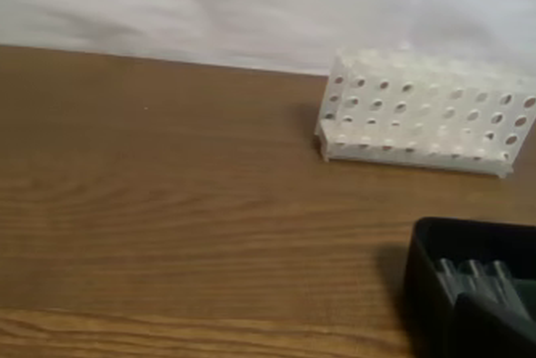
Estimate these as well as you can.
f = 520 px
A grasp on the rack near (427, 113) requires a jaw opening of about 10.0 centimeters.
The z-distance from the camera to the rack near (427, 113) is 46.1 centimeters.
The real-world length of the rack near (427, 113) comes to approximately 19.1 centimeters.
